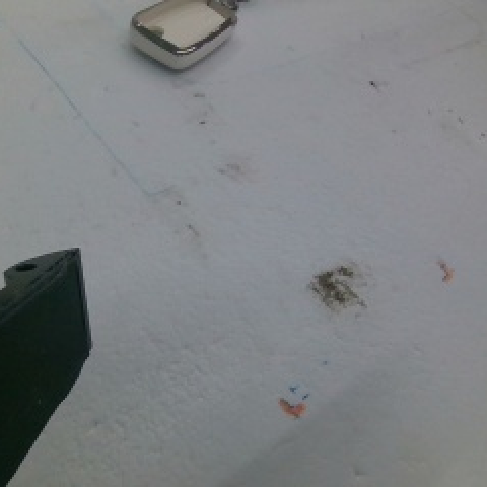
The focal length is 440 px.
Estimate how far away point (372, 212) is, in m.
0.21
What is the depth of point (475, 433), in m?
0.16
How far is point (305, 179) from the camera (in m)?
0.22
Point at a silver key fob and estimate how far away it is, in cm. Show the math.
Position in the image: (179, 29)
Edge pixels: (130, 34), (230, 34)
Apparent span = 230 - 130 = 100 px
True span ~ 5.9 cm
Distance from the camera = focal length * true span / apparent span = 440 * 5.9 / 100 = 26.0 cm
